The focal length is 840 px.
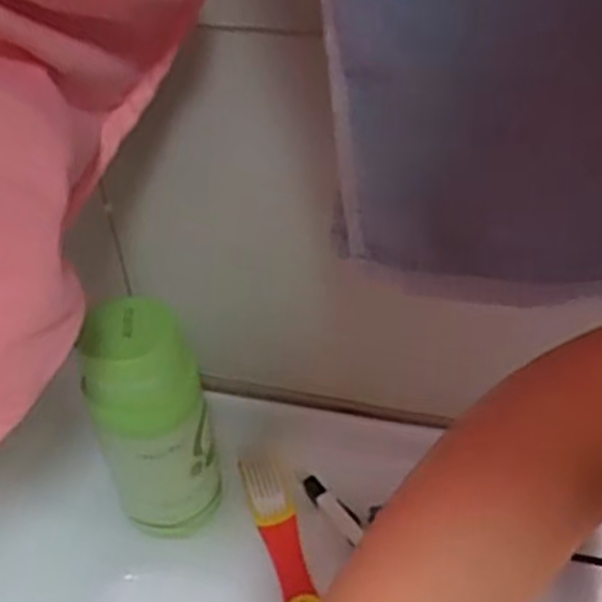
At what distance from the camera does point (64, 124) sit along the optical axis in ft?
1.27

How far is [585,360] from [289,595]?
0.35 meters

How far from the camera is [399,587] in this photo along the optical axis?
0.937ft

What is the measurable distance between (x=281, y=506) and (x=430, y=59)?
1.245 ft

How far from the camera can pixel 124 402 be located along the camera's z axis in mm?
535

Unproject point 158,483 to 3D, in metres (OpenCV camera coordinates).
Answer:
(-0.101, 0.129, 0.585)

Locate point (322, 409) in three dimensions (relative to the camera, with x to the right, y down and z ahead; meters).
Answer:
(0.017, 0.088, 0.673)

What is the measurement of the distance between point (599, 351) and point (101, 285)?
1.357ft

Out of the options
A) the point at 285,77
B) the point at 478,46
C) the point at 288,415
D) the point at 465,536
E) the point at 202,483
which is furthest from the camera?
the point at 288,415

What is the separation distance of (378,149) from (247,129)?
25.4cm

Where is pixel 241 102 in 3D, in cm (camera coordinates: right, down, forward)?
(-4.1, -13.3, 57.6)

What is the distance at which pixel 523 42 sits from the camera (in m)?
0.32

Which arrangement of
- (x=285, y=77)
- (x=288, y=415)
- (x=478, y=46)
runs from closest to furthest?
(x=478, y=46), (x=285, y=77), (x=288, y=415)

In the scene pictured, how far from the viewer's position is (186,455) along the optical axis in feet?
1.89

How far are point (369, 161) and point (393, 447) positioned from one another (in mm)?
329

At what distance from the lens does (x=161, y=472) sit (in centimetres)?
58.1

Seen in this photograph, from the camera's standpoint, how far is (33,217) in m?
0.34

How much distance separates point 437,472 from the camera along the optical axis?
306 millimetres

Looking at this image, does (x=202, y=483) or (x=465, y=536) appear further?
(x=202, y=483)

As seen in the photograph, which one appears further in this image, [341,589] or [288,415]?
[288,415]

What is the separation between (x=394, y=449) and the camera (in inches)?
25.57

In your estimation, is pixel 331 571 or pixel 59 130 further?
pixel 331 571

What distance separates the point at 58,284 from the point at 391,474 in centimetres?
35.7
